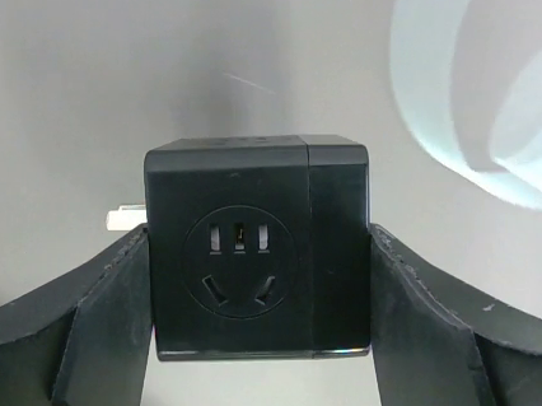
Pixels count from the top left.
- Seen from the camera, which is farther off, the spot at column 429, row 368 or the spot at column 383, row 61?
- Comparing the spot at column 383, row 61 and the spot at column 429, row 368, the more distant object is the spot at column 383, row 61.
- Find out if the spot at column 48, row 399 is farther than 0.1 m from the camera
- Nope.
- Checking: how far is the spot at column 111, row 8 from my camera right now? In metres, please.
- The depth of the spot at column 111, row 8 is 0.208 m.
